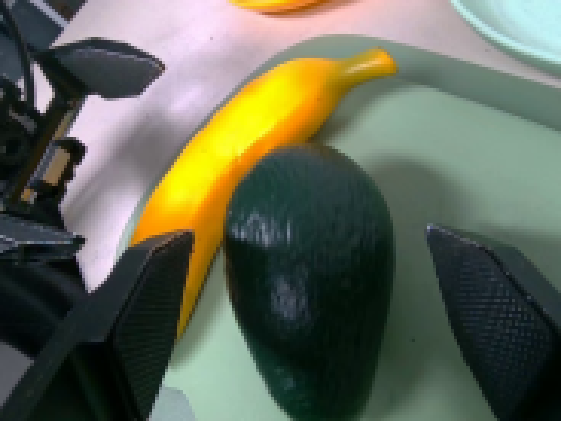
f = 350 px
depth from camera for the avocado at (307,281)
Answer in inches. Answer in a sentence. Judging by eye, the avocado at (307,281) is 3.3 inches from the camera.
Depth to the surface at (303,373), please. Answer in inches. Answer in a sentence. The distance between the lens and the surface at (303,373) is 3.3 inches.
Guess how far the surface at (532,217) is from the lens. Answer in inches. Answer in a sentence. From the lens, the surface at (532,217) is about 4.2 inches away.
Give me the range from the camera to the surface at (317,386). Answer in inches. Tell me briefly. The surface at (317,386) is at a depth of 3.3 inches.
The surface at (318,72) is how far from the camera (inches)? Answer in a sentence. From where the picture was taken, the surface at (318,72) is about 5.7 inches away.
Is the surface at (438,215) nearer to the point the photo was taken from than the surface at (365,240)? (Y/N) N.
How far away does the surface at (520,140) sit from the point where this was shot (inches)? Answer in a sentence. From where the picture was taken, the surface at (520,140) is about 4.6 inches away.
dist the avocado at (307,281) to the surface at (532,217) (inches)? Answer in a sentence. The vector from the avocado at (307,281) to the surface at (532,217) has a length of 3.1 inches.
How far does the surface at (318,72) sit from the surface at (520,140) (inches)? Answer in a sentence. Taking depth into account, the surface at (520,140) and the surface at (318,72) are 3.1 inches apart.
